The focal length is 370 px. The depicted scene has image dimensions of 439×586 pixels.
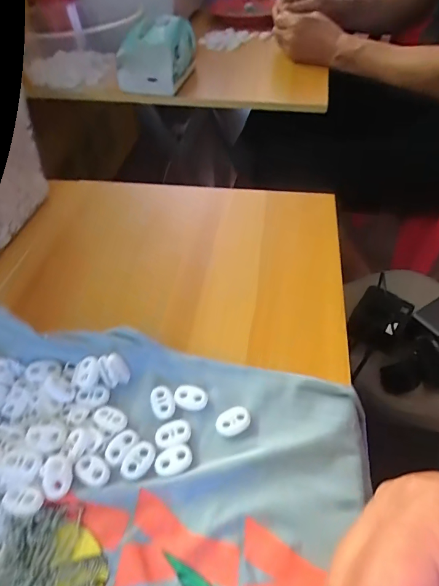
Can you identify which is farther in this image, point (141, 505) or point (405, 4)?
point (405, 4)

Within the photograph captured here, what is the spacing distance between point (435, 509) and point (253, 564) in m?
0.110

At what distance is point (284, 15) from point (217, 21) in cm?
41.3

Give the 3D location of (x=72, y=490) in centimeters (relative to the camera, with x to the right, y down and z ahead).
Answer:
(-8.4, 11.3, 21.3)

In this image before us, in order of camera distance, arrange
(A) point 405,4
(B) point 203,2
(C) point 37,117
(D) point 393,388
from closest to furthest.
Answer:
(D) point 393,388
(A) point 405,4
(B) point 203,2
(C) point 37,117

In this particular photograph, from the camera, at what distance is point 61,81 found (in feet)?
2.191

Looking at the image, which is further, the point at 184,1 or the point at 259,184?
the point at 259,184

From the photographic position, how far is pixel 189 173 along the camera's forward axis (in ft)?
4.403

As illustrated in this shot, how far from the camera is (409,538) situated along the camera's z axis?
4.67 inches

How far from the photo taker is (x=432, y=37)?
32.56 inches

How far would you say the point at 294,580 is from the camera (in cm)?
18.6

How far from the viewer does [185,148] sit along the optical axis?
1243 mm

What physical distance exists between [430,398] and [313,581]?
39.3cm

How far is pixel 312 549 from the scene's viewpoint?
0.638 ft

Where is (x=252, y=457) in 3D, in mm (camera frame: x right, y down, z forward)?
(20, 98, 222)

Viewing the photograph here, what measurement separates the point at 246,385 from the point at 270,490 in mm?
66

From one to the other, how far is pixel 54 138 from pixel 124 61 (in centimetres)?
74.6

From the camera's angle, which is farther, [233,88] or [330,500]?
[233,88]

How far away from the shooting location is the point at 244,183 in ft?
4.366

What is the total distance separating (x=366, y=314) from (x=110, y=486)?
0.438 meters

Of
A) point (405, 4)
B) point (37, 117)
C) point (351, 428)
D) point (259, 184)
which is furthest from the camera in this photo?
point (259, 184)

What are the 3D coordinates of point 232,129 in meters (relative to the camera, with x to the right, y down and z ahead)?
(0.038, -0.474, 1.076)

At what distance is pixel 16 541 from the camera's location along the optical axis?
19.5cm
